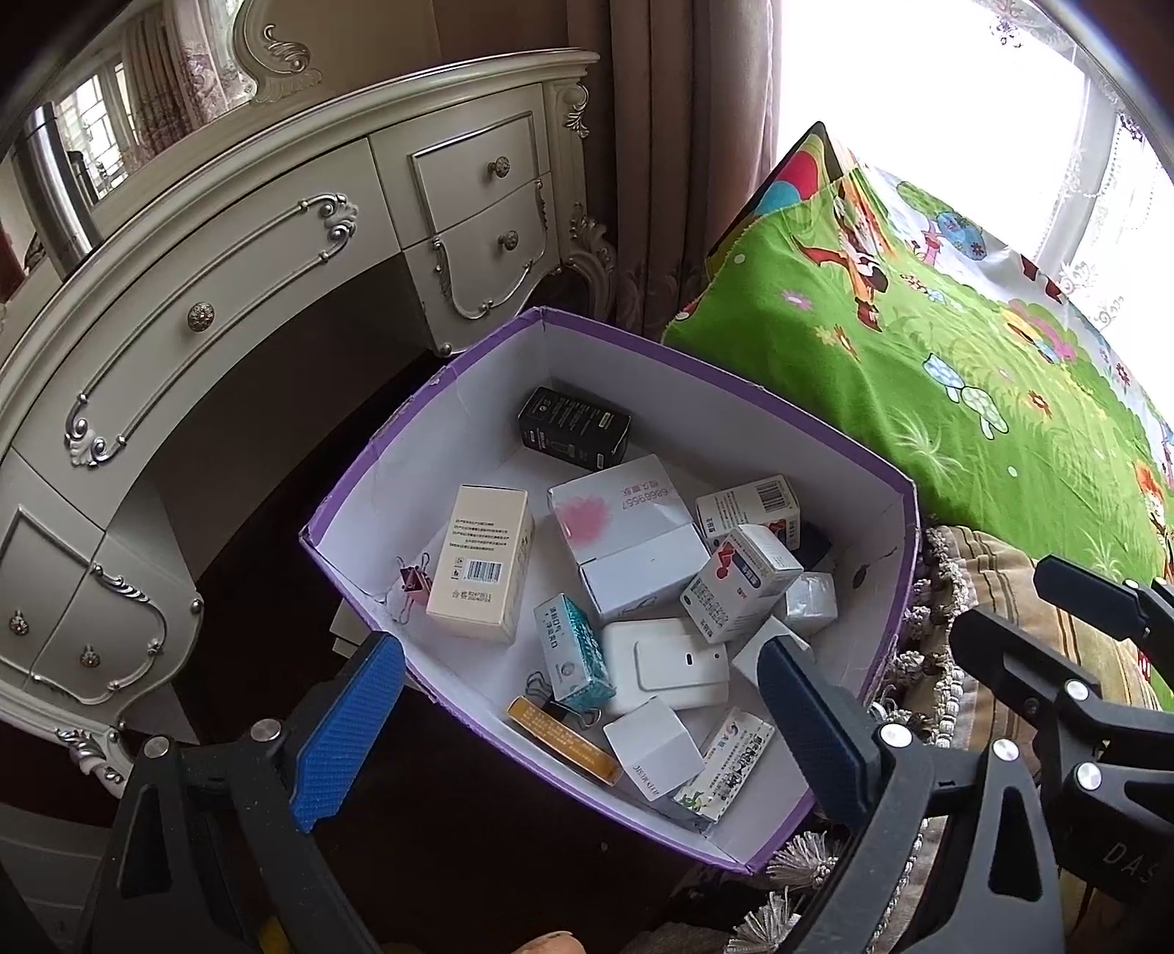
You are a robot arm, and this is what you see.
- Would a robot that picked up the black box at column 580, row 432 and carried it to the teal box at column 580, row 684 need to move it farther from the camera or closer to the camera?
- closer
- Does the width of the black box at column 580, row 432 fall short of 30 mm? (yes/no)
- no
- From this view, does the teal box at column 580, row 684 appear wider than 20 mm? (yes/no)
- yes
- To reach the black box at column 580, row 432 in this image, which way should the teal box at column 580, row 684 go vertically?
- up
